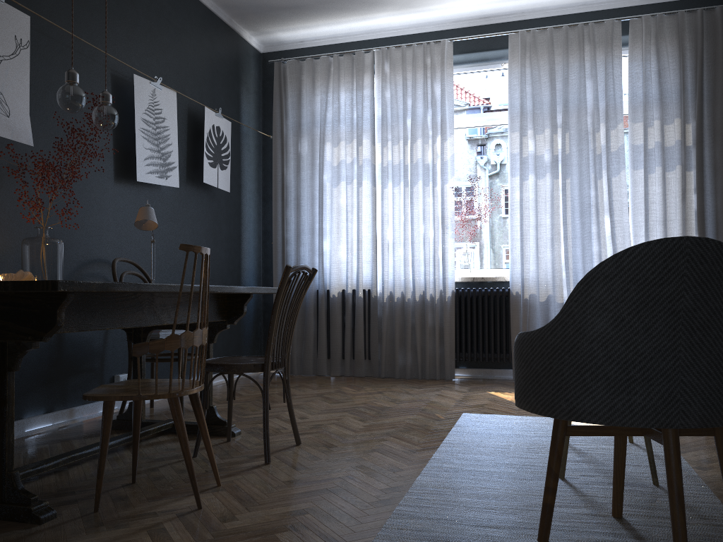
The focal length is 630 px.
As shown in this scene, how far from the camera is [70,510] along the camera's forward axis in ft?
6.53

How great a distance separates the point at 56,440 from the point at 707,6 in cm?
529

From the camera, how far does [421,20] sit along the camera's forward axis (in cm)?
526

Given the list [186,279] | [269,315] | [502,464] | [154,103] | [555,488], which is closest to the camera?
[555,488]

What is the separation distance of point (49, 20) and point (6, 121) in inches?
29.9

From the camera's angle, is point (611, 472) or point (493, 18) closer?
point (611, 472)

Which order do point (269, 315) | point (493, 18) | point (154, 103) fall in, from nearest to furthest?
1. point (154, 103)
2. point (493, 18)
3. point (269, 315)

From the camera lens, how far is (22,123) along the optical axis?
300 cm

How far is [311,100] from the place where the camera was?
5456 millimetres

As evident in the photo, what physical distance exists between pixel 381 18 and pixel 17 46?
307 centimetres

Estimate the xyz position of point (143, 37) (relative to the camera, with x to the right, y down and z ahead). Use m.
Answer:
(-1.43, -1.60, 4.10)

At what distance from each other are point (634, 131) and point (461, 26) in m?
1.68

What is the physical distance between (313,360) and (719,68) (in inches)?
152

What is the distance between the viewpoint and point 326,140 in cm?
546

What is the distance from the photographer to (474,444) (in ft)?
9.30

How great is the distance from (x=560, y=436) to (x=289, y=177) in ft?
13.9

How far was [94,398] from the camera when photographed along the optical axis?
6.34 feet

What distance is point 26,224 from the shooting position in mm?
3154

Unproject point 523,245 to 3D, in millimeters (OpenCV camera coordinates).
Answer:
(1265, -274, 4887)

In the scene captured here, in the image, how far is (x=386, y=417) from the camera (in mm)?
3505

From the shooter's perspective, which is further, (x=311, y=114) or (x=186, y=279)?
(x=311, y=114)

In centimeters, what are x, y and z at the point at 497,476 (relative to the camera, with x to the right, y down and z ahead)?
(50, 73, 232)

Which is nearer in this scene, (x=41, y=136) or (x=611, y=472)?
(x=611, y=472)
